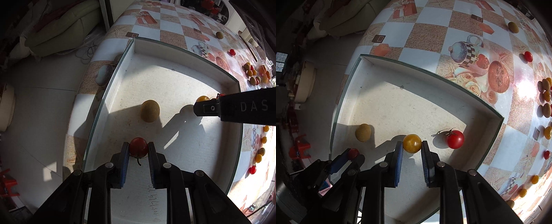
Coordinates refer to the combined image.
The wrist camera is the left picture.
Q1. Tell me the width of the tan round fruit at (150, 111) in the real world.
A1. Roughly 2.3 cm.

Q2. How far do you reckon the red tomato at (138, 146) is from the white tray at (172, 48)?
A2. Roughly 15.3 cm.

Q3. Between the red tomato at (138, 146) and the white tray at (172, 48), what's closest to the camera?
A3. The red tomato.

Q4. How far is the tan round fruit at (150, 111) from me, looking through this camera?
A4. Roughly 11.9 cm.

